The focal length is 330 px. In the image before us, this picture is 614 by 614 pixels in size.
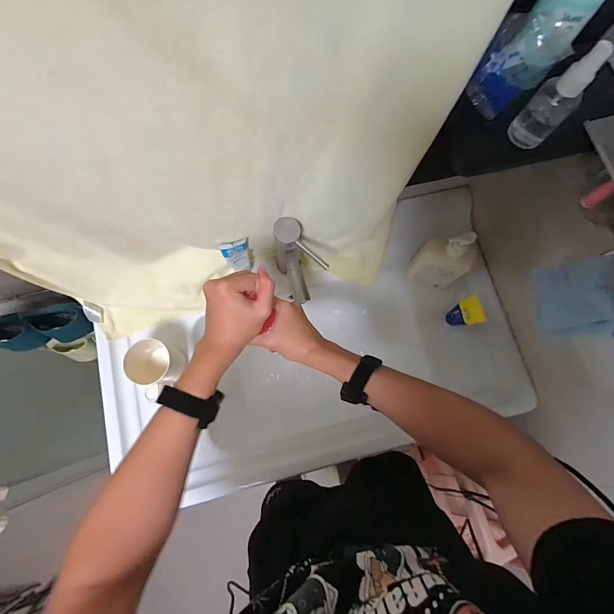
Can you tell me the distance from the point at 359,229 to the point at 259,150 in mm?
284

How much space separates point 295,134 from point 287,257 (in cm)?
25.8

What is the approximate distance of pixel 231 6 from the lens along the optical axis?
0.716 ft

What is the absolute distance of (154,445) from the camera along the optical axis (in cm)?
32.7

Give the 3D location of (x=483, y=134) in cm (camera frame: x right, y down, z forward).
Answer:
(20.3, -19.8, 38.0)

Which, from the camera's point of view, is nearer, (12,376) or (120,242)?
(120,242)

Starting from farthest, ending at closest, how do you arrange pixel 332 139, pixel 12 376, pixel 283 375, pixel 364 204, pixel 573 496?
pixel 12 376, pixel 283 375, pixel 364 204, pixel 332 139, pixel 573 496

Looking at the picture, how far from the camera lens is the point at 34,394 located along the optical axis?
1.086 metres

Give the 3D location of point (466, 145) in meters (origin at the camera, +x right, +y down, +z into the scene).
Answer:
(0.192, -0.194, 0.397)

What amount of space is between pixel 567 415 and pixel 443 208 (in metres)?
0.434

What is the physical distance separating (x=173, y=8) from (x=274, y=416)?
704mm

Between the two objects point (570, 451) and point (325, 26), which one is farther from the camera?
point (570, 451)

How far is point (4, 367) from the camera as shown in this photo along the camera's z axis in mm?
1002

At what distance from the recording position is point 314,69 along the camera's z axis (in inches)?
11.19

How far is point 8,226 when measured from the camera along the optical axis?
1.439ft

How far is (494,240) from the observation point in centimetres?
66.6

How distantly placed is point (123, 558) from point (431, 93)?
0.493m

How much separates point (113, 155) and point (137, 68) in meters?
0.102

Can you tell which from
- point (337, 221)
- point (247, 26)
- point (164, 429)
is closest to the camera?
point (247, 26)

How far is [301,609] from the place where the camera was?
27.6cm

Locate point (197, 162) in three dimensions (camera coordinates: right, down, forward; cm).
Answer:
(-11.6, -15.3, 35.1)

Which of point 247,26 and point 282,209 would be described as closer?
point 247,26

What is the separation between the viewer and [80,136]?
0.940ft
